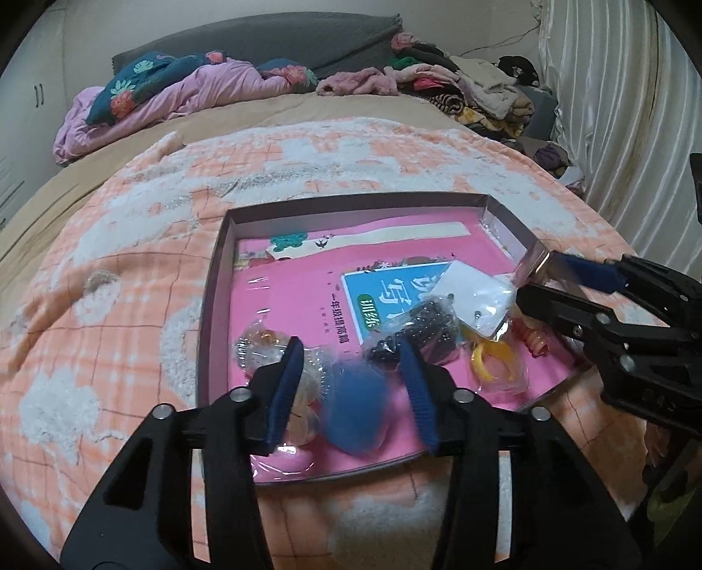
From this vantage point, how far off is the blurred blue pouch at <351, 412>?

It's about 12.4 cm away.

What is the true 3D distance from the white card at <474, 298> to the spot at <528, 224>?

Straight line: 24.3 cm.

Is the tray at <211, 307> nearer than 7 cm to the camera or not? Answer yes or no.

No.

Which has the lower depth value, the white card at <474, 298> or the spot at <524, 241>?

That would be the white card at <474, 298>.

